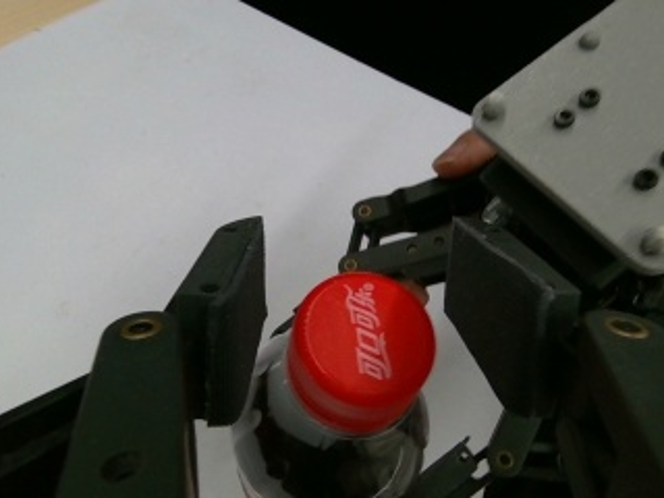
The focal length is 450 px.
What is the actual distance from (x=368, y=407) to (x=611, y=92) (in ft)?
0.333

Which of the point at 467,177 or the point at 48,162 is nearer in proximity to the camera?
the point at 467,177

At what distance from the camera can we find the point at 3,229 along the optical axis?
0.948 feet

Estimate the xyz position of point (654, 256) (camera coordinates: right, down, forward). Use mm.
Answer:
(77, 2, 107)

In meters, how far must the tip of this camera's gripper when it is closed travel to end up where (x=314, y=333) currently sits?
0.026

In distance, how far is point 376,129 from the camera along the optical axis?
0.441 metres

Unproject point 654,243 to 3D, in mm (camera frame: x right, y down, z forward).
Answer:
(76, -1, 105)

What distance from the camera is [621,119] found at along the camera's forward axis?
115 millimetres

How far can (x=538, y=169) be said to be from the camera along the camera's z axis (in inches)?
4.62

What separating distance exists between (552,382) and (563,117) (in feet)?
0.238

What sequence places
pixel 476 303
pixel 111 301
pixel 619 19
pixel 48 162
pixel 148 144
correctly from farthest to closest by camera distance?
pixel 148 144 → pixel 48 162 → pixel 111 301 → pixel 619 19 → pixel 476 303

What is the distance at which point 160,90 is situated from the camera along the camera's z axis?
0.396m

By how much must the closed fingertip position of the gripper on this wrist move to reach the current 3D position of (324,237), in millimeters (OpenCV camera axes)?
(-14, -16, 240)

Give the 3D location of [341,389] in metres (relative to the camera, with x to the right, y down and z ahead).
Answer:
(0.002, 0.027, 0.087)

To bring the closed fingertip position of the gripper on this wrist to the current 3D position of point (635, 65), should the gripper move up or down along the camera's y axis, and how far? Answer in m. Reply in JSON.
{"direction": "up", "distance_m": 0.055}

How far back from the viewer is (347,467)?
10.2cm

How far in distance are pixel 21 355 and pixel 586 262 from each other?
0.929 feet

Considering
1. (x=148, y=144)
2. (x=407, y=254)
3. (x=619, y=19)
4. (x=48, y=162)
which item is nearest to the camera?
(x=619, y=19)

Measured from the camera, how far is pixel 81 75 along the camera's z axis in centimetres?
38.0

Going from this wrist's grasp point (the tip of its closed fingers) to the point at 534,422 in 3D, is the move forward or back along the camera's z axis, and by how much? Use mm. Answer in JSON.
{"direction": "forward", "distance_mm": 27}

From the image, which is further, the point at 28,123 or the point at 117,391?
the point at 28,123

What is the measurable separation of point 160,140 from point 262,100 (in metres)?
0.107

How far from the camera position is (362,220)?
180mm

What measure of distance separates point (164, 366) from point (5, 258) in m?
0.280

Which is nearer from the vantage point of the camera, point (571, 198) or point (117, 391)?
point (117, 391)

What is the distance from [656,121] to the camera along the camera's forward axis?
4.43 inches

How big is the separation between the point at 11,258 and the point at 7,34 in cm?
23.9
